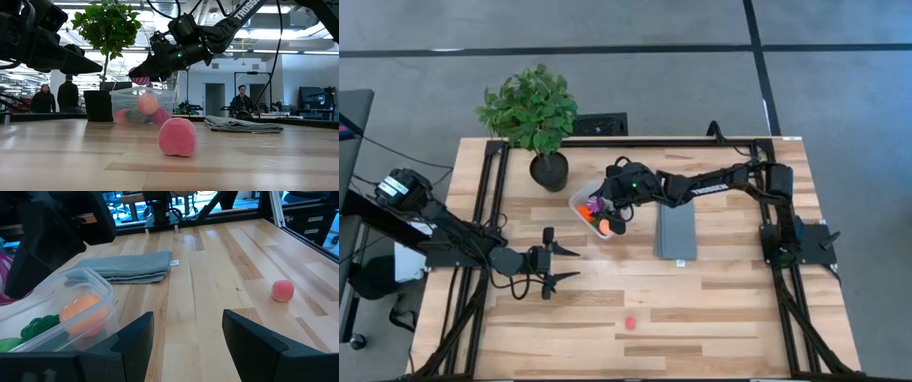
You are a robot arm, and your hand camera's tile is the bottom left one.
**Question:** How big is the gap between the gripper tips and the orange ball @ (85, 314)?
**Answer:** The Euclidean distance from the gripper fingertips to the orange ball @ (85, 314) is 0.114 metres.

